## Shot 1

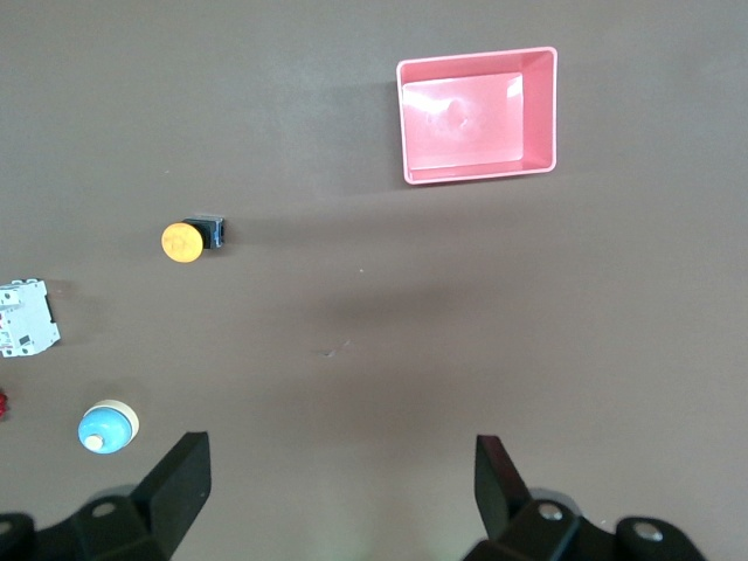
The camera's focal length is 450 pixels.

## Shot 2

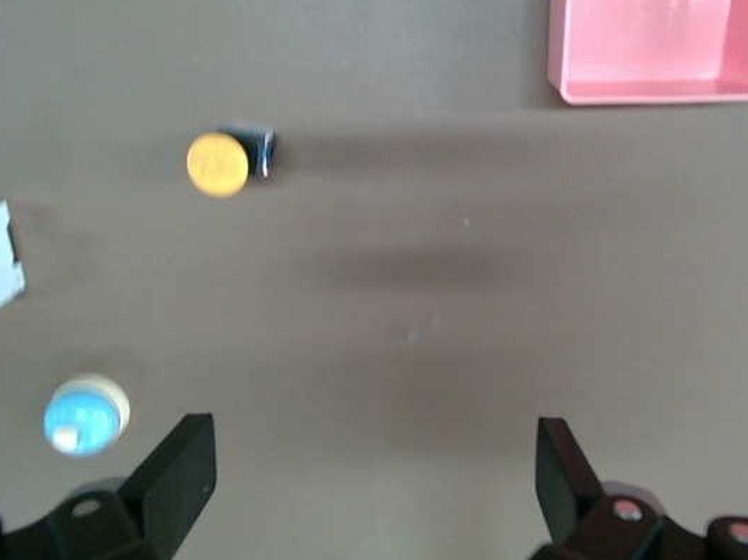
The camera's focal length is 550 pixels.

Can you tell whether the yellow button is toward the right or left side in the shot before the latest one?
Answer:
left
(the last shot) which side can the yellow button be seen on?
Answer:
left
